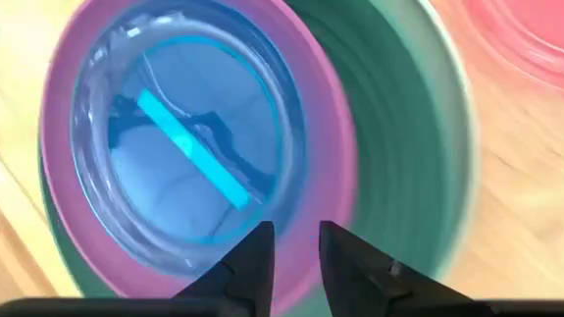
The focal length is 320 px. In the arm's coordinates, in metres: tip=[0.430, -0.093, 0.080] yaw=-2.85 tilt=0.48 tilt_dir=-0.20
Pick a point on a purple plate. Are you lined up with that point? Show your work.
Purple plate: at (317, 128)
Where the gripper would land: (330, 202)
Gap right in the image: about -0.008 m
Gap up in the image: about 0.036 m
Image right, in the arm's axes = (cos(yaw), sin(yaw)) = (cos(-2.85), sin(-2.85)) = (-0.958, -0.287)
Image up, in the arm's axes = (-sin(yaw), cos(yaw)) = (0.287, -0.958)
Move = gap right * image right + gap up * image up = -0.008 * (-0.958, -0.287) + 0.036 * (0.287, -0.958) = (0.018, -0.032) m
New position = tip + move = (0.430, -0.093) + (0.018, -0.032) = (0.448, -0.125) m
Distance to move = sqrt(0.018^2 + (-0.032)^2) = 0.037 m
Lined up (within 0.02 m)? 0.037 >= 0.02, so no
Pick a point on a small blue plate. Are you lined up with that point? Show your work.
Small blue plate: at (184, 147)
Where the gripper would land: (330, 202)
Gap right in the image: about -0.092 m
Gap up in the image: about 0.024 m
Image right, in the arm's axes = (cos(yaw), sin(yaw)) = (cos(-2.85), sin(-2.85)) = (-0.958, -0.287)
Image up, in the arm's axes = (-sin(yaw), cos(yaw)) = (0.287, -0.958)
Move = gap right * image right + gap up * image up = -0.092 * (-0.958, -0.287) + 0.024 * (0.287, -0.958) = (0.095, 0.003) m
New position = tip + move = (0.430, -0.093) + (0.095, 0.003) = (0.525, -0.090) m
Distance to move = sqrt(0.095^2 + 0.003^2) = 0.095 m
Lined up (within 0.02 m)? 0.095 >= 0.02, so no
